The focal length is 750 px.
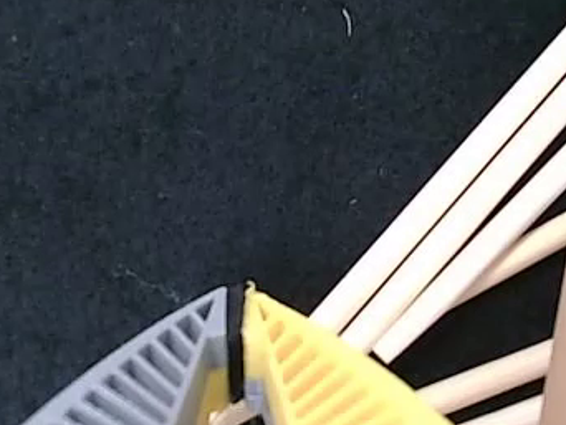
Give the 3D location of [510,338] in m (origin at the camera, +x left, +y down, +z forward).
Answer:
(-0.042, 0.023, 0.139)

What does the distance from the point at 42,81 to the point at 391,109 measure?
2.50 inches

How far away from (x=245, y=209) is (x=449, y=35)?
5.0cm

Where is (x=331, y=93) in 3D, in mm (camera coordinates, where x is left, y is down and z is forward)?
(-9, -22, 138)

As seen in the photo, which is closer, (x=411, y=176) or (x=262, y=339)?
(x=262, y=339)

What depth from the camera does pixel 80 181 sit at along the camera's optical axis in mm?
134

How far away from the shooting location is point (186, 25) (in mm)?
137

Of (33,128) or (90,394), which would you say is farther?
(33,128)

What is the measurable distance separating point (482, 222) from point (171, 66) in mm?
63

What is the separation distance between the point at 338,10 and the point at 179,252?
0.05 meters

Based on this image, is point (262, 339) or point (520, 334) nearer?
point (262, 339)

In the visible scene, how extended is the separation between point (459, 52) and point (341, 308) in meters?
0.05

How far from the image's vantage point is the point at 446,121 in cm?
14.0

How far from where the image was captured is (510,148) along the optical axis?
0.13 meters

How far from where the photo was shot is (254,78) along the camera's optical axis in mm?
137

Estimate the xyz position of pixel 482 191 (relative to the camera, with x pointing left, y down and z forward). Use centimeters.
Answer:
(-3.6, -0.4, 13.4)

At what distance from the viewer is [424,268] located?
134 mm

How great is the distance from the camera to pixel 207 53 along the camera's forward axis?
0.449ft

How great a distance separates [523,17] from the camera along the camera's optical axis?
142mm

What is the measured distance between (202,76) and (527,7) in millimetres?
63

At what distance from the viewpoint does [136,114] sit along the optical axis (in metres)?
0.14
